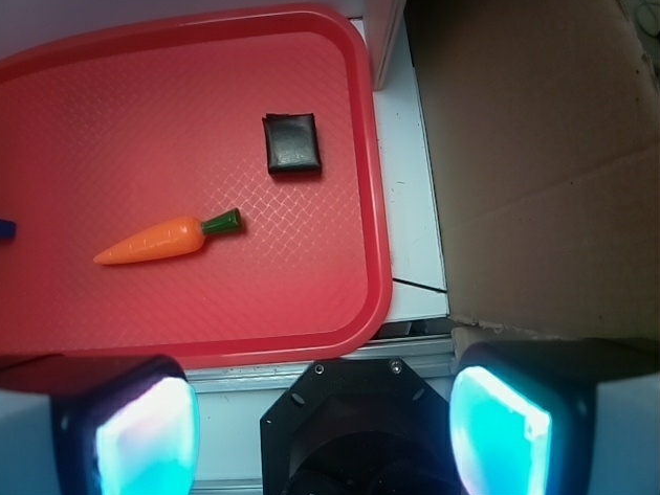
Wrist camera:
### does the green stem @ (222, 222) exceed 19 centimeters in distance from the camera
Return JSON.
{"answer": true}

### How far is the red plastic tray @ (376, 205) to the green stem @ (222, 222) in cm? No need to be exact. Return JSON.
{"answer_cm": 12}

### Where along the depth axis is the red plastic tray @ (376, 205), counting from the camera in cm? No need to be exact. Return JSON.
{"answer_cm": 28}

### At what distance from the camera does the surface at (22, 226) appear in cm? No need to be exact. Return JSON.
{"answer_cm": 28}

### How far from the surface at (96, 181) is the surface at (378, 223) in cm? No need to be exact. Return JSON.
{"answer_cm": 25}

